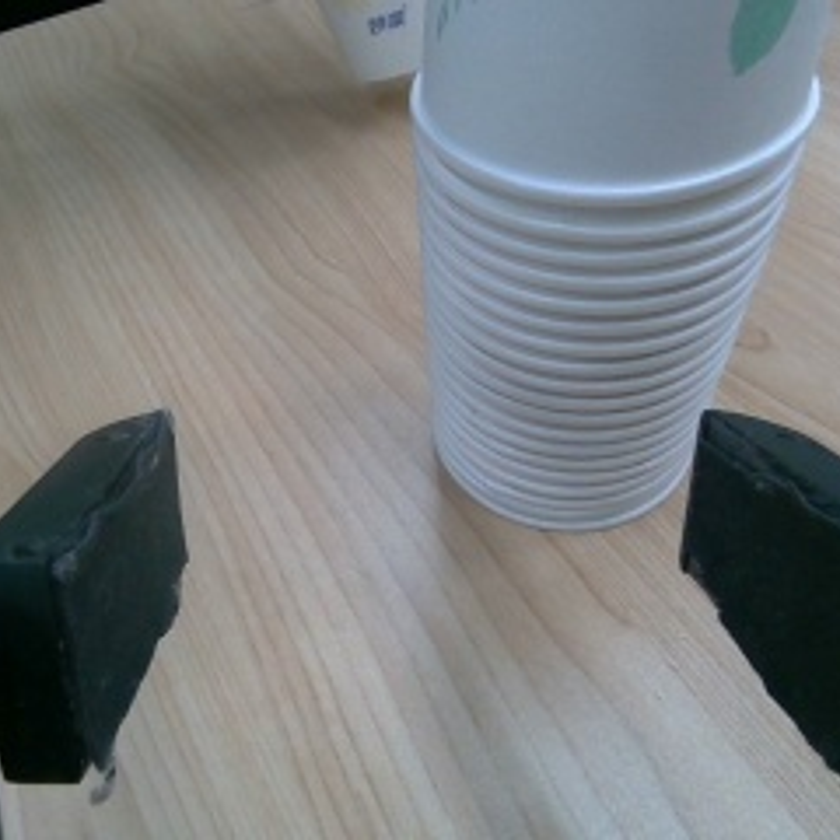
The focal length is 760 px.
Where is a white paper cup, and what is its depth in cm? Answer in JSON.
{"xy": [593, 92], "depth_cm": 11.1}
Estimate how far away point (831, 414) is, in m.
0.211
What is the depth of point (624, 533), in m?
0.194
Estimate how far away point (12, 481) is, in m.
0.225
